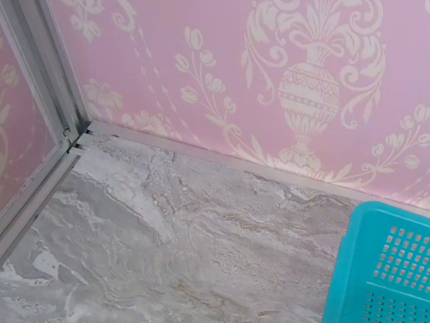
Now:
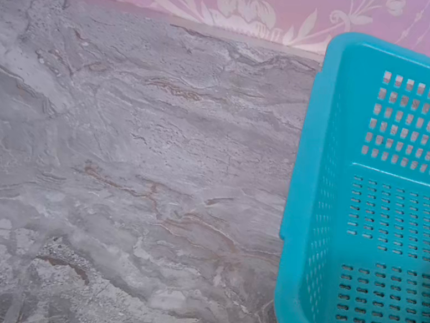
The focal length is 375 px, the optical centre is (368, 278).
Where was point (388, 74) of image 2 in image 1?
[394, 228]
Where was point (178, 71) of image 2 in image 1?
[246, 209]
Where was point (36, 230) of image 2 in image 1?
out of view
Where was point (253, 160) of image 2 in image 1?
[294, 280]
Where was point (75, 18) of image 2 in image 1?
[179, 168]
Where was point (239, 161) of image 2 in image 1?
[284, 281]
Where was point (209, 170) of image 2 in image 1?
[262, 288]
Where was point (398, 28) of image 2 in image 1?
[413, 176]
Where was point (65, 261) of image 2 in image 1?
out of view
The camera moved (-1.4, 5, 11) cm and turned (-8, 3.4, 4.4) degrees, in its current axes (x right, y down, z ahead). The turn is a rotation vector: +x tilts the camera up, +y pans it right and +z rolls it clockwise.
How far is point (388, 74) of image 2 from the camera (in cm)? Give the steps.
Same point in image 1: (394, 228)
Lens distortion: small, but non-square pixels can throw off triangulation
Estimated depth ≈ 32.9 cm
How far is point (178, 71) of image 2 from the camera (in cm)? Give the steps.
Same point in image 1: (246, 209)
Lens distortion: small, but non-square pixels can throw off triangulation
Estimated depth ≈ 37.6 cm
